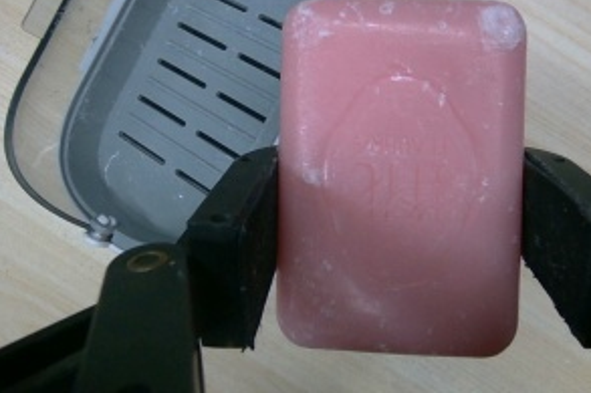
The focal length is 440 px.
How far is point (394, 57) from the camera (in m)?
0.080
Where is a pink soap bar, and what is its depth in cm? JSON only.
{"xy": [400, 148], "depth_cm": 8.1}
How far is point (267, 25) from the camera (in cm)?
16.3
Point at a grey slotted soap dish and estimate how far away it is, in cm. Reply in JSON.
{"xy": [172, 109], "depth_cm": 16.9}
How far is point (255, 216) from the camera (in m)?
0.073
